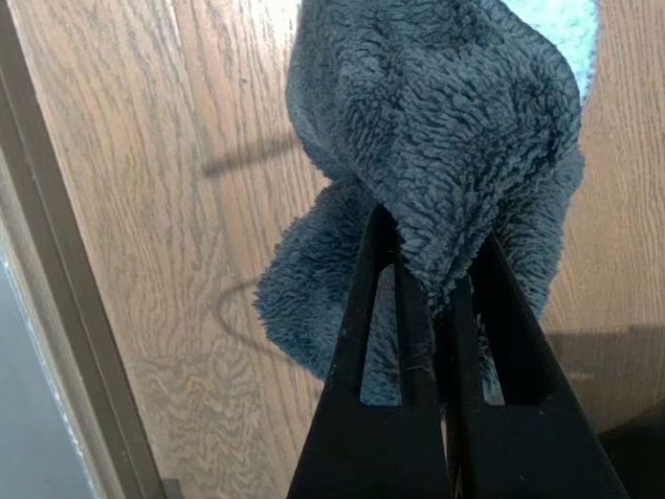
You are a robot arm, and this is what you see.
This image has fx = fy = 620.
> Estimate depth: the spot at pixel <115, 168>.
51.5 centimetres.
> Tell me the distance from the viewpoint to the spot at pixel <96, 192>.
52.5 centimetres.
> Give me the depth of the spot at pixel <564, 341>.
54.9 centimetres.
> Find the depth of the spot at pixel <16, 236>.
47.2 centimetres.
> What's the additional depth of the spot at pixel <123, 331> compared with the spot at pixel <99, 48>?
10.3 centimetres.
